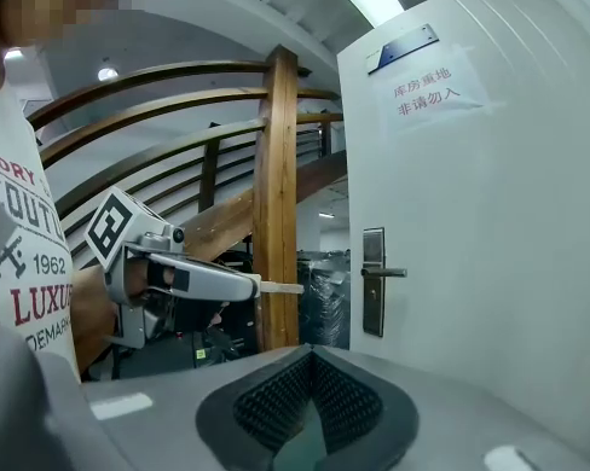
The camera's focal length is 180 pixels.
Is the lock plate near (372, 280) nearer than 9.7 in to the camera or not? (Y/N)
N
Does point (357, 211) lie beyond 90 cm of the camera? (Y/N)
N
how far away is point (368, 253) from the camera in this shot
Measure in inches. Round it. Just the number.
21
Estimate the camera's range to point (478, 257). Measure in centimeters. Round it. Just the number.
29
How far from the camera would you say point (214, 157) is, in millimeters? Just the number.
2119
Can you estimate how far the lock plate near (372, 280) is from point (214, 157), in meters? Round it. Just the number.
2.29
